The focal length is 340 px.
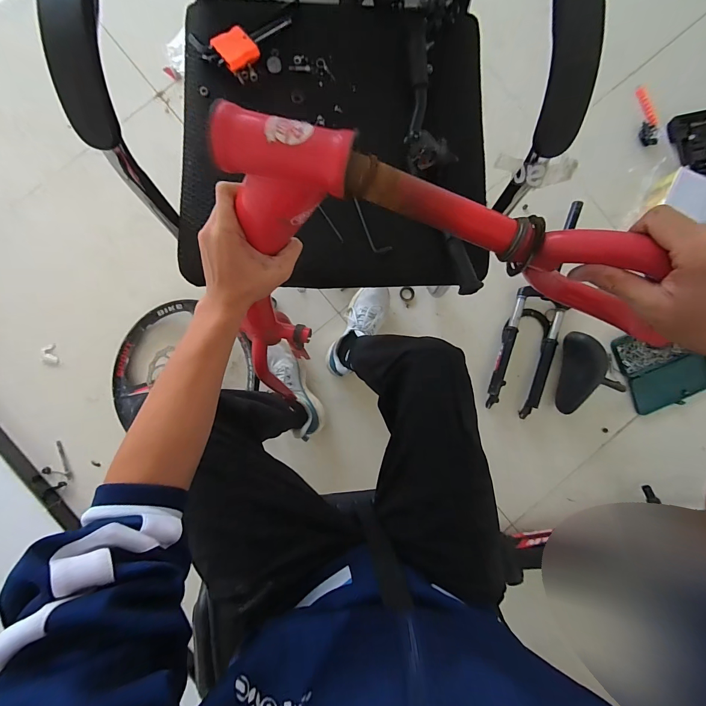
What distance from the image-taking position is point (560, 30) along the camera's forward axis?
1.097 ft

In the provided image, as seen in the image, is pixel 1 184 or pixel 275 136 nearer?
pixel 275 136

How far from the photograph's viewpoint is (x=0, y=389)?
925 millimetres

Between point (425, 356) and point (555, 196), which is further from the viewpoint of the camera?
point (555, 196)

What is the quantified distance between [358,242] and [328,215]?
5.9 cm

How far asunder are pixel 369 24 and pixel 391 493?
709 mm

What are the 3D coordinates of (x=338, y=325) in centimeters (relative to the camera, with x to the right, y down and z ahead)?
(-4.3, -7.9, 97.4)

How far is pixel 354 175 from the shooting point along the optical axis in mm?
253

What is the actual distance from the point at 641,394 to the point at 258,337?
1.102 metres

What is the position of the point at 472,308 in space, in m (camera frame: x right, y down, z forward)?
(0.345, -0.129, 0.970)

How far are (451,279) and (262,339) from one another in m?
0.313

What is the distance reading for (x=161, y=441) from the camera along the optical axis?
306mm

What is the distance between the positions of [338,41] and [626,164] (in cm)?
100.7

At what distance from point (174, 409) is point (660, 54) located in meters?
1.593

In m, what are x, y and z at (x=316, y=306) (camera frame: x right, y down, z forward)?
(-0.108, -0.134, 0.983)

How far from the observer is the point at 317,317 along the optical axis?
0.983 meters

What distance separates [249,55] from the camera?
1.639 ft

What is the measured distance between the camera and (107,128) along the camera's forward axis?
350 mm

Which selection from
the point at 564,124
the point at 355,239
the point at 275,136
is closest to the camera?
the point at 275,136

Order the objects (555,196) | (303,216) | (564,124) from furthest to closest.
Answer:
(555,196) > (564,124) > (303,216)

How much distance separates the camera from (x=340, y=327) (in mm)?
972

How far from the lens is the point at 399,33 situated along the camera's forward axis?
511mm
